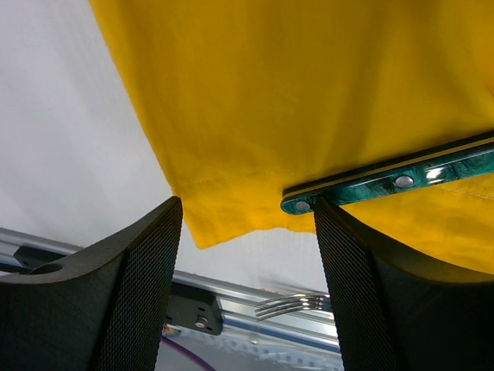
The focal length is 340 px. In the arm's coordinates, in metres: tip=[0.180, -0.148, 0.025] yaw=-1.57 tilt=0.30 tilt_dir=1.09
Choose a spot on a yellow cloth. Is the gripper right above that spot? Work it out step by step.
Yellow cloth: at (276, 73)
Going straight down, the gripper lands at: (252, 194)
Error right in the image ≈ 0.007 m
Error up in the image ≈ 0.059 m
Image right, in the arm's axes = (cos(yaw), sin(yaw)) = (cos(-1.57), sin(-1.57)) = (0.001, -1.000)
Image up, in the arm's axes = (-sin(yaw), cos(yaw)) = (1.000, 0.001)
Move = error right · image right + error up · image up = 0.007 · (0.001, -1.000) + 0.059 · (1.000, 0.001) = (0.059, -0.007) m
Goal = tip + move = (0.180, -0.148) + (0.059, -0.007) = (0.239, -0.155) m
Distance to move = √(0.059² + (-0.007)²) = 0.059 m
Lined up (within 0.02 m)? 0.059 ≥ 0.02, so no
